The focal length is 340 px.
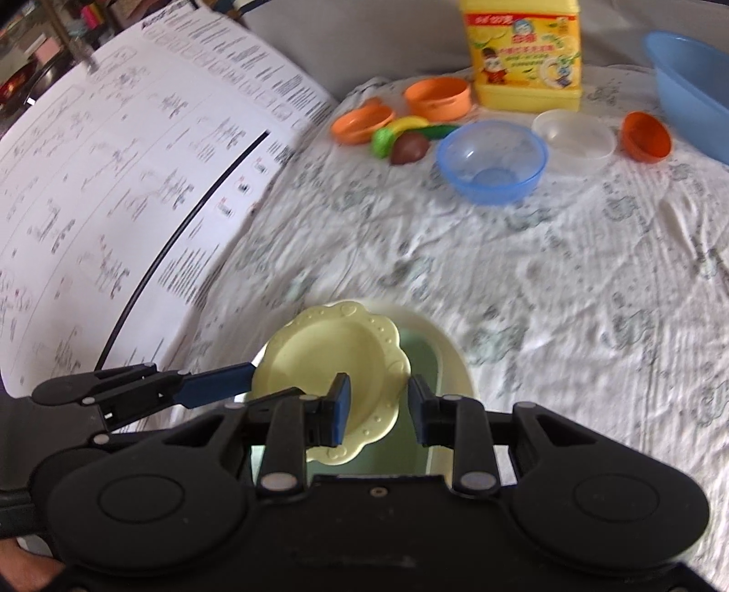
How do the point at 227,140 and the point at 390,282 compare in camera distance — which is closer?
the point at 390,282

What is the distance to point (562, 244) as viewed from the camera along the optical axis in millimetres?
258

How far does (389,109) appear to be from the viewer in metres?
0.430

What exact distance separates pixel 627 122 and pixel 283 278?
0.424 metres

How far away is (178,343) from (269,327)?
6.73 inches

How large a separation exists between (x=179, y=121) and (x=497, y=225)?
1.628 ft

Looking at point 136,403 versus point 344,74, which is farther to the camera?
point 344,74

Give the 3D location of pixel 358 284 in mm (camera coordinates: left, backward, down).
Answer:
(17, -301, -15)

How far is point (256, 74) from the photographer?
517 mm

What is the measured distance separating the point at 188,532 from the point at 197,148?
538 mm

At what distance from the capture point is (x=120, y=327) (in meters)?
0.343

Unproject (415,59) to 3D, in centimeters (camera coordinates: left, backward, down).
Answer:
(-6.9, -49.7, -43.8)

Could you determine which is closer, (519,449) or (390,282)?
(519,449)

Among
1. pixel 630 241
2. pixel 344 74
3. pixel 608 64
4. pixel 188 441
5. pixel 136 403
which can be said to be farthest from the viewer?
pixel 344 74

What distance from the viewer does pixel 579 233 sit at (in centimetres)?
25.8

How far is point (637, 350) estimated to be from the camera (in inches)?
7.54

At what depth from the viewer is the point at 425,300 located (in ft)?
0.885

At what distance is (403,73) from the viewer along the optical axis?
0.532m

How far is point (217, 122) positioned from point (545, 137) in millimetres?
483

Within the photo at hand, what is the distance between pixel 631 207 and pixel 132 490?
38.1cm

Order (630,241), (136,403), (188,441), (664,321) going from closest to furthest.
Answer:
(188,441) < (136,403) < (664,321) < (630,241)

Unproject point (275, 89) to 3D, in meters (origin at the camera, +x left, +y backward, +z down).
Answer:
(0.194, -0.536, -0.405)

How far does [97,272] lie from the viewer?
332 millimetres
